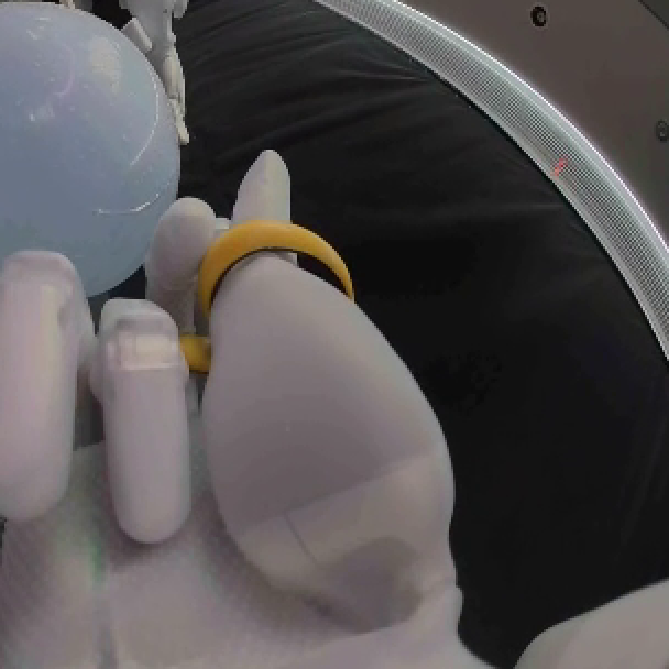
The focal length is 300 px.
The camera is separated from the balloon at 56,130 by 8.9 cm.
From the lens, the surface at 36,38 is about 6.7 cm away.
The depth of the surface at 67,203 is 10.8 cm.
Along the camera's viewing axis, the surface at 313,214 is 95.1 cm out.
